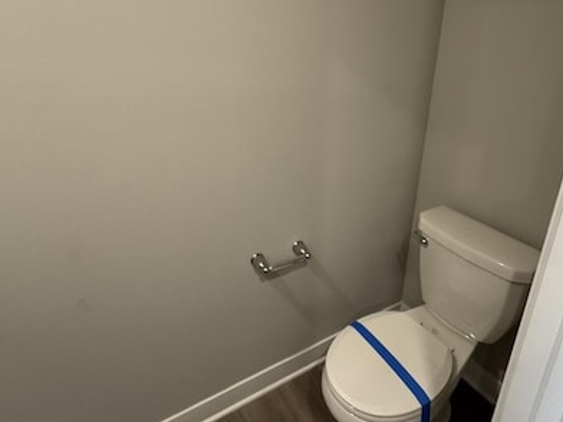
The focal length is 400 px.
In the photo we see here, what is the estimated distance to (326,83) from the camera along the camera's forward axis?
1.26 meters

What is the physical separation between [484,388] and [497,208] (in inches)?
30.8

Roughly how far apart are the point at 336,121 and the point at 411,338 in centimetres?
80

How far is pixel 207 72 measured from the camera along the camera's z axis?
1.08m

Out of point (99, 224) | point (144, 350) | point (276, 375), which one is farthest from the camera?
point (276, 375)

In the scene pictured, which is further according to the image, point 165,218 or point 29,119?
point 165,218

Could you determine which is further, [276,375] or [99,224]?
[276,375]

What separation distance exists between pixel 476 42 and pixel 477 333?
1019 mm

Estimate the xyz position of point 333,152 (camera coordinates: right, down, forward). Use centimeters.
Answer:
(19, -21, 140)

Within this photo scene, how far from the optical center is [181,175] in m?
1.19

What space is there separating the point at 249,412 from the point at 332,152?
1.07m

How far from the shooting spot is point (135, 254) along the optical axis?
1.23 meters

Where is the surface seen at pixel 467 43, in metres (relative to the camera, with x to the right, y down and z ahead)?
(0.68, -0.61, 1.32)

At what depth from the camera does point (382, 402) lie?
1219mm

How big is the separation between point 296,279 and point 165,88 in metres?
0.87

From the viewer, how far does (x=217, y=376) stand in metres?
1.61

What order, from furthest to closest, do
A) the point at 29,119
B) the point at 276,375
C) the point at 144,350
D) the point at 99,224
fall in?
the point at 276,375, the point at 144,350, the point at 99,224, the point at 29,119

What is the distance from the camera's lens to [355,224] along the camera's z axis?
5.30 ft

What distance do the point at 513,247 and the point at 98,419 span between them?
144 centimetres

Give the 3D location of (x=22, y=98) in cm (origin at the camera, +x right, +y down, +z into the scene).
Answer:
(-56, -26, 93)

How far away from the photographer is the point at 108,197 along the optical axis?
44.0 inches

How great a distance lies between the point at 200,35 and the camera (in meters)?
1.03
